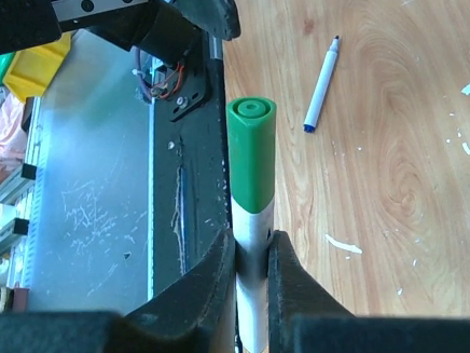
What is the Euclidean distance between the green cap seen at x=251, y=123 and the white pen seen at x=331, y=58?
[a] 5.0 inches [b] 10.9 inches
b
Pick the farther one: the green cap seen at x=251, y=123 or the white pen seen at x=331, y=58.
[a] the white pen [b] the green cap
a
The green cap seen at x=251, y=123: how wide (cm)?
1.2 centimeters
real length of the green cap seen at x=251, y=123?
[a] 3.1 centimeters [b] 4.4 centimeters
a
